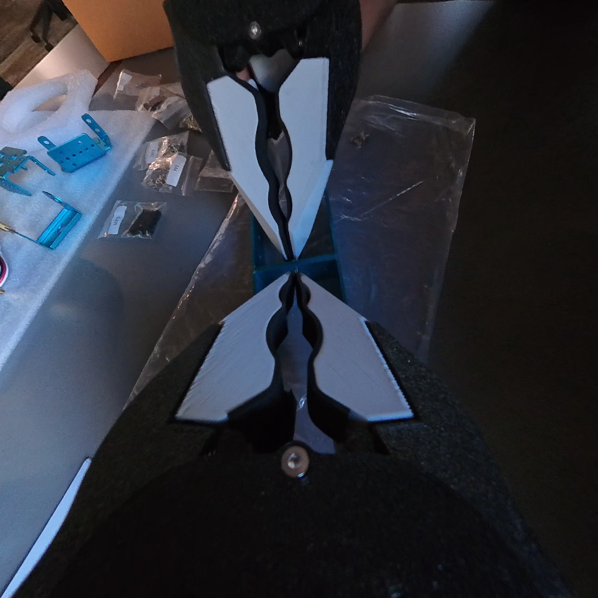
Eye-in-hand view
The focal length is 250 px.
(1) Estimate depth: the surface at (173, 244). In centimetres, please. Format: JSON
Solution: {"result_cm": 21}
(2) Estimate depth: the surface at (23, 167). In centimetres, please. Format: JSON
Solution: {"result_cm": 28}
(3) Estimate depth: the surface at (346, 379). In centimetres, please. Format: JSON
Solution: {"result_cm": 7}
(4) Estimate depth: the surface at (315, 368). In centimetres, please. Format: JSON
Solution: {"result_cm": 8}
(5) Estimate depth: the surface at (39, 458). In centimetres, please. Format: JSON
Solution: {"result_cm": 17}
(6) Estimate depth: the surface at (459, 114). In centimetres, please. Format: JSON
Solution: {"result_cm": 21}
